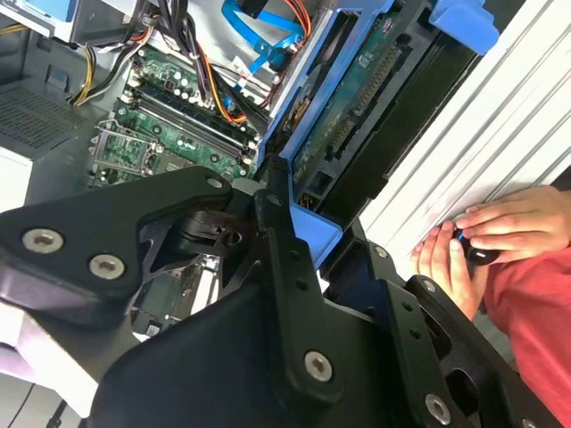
nearer of the spot at pixel column 362, row 14 and the spot at pixel column 441, row 200: the spot at pixel column 362, row 14
shallower of the spot at pixel column 230, row 117 and the spot at pixel column 392, row 397: the spot at pixel column 392, row 397
Euclidean the spot at pixel column 409, row 302–the spot at pixel column 441, row 200: 44 centimeters
closer: the spot at pixel column 435, row 162 or the spot at pixel column 409, row 302: the spot at pixel column 409, row 302
